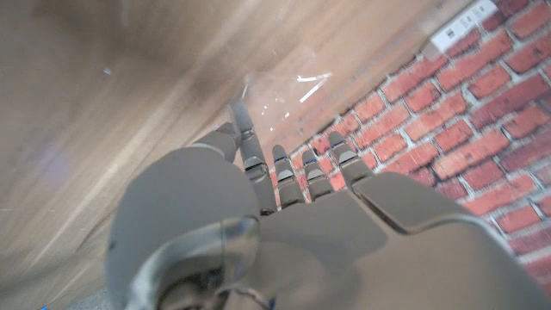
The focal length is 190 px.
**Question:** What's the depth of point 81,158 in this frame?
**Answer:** approximately 15.7 cm

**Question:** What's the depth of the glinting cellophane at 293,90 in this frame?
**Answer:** approximately 29.3 cm

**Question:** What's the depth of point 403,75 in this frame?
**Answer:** approximately 62.2 cm

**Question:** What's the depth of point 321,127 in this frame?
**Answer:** approximately 68.5 cm

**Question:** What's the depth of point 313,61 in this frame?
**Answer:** approximately 25.5 cm

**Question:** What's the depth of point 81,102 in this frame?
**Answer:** approximately 12.0 cm

